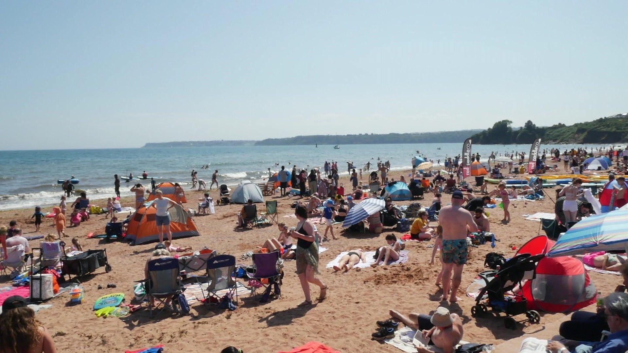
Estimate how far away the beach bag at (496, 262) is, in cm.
572.7
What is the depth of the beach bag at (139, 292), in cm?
651.6
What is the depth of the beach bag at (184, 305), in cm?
593.0
